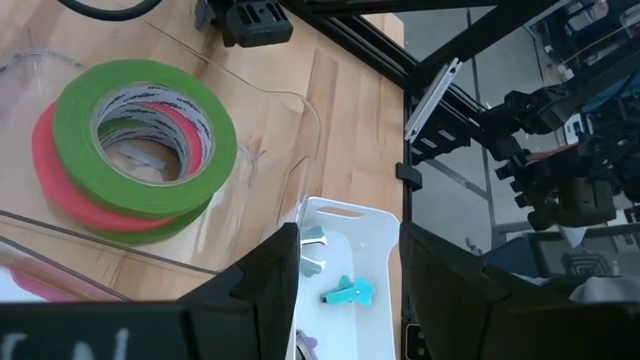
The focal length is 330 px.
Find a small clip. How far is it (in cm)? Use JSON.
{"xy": [356, 291], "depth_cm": 35.4}
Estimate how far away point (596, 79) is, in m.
0.57
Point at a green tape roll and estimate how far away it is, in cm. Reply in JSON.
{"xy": [125, 81], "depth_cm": 23.5}
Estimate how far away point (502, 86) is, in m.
3.29
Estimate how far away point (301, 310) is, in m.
0.35
